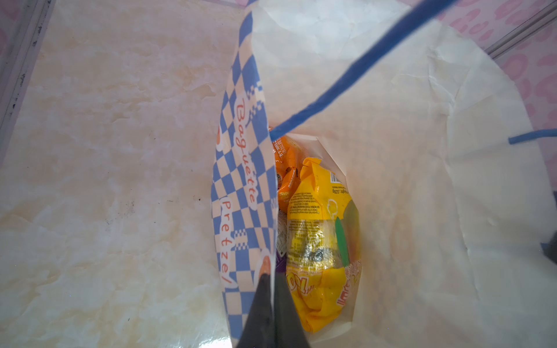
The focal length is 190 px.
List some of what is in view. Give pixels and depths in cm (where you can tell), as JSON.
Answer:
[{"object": "orange packet", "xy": [286, 168]}, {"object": "yellow packet", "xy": [319, 241], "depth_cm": 21.9}]

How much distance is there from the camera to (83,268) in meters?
0.263

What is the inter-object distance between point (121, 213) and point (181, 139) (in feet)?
0.458

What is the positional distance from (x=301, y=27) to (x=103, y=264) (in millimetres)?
356

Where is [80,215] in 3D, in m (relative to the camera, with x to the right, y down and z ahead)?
(-0.273, 0.056, 0.278)

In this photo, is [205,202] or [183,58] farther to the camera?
[183,58]

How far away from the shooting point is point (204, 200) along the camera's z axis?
0.323m

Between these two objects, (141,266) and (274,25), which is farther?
(141,266)

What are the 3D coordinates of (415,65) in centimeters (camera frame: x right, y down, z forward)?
(11.0, -7.8, 14.9)

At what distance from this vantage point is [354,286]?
0.792ft

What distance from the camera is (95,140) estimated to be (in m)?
0.308

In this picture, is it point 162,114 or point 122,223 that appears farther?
point 162,114

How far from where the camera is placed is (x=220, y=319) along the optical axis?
28.4 cm

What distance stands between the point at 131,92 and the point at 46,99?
0.118 metres

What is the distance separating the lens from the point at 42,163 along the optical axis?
283 millimetres

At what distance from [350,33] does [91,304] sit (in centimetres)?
40.3

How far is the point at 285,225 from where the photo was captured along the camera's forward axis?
0.824ft

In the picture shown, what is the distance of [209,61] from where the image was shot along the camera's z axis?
39.6 cm
